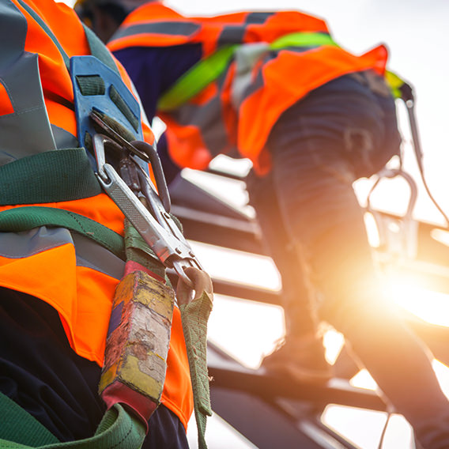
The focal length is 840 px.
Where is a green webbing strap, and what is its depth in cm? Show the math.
Location: (220, 64)
Endpoints: (159, 99), (326, 34)
Apparent size = √((326 - 159)² + (99 - 34)²) = 179 px
True size ≈ 37.3 cm
Distance = focal length × true size / apparent size = 840 × 37.3 / 179 = 175.0 cm
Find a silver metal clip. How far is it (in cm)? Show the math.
Location: (142, 216)
Endpoints: (93, 137), (193, 286)
Apparent size = √((193 - 93)² + (286 - 137)²) = 179 px
True size ≈ 22.5 cm
Distance = focal length × true size / apparent size = 840 × 22.5 / 179 = 105.6 cm
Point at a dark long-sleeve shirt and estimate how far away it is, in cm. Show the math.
Location: (158, 81)
Endpoints: (156, 48), (167, 182)
Apparent size = √((167 - 156)² + (182 - 48)²) = 134 px
True size ≈ 27.5 cm
Distance = focal length × true size / apparent size = 840 × 27.5 / 134 = 172.4 cm
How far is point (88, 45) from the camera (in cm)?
118.0
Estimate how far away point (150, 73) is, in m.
1.692
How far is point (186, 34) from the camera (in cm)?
170.5
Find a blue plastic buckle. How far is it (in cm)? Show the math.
Location: (101, 99)
Endpoints: (81, 56), (135, 139)
Apparent size = √((135 - 81)² + (139 - 56)²) = 99 px
True size ≈ 13.3 cm
Distance = focal length × true size / apparent size = 840 × 13.3 / 99 = 112.8 cm
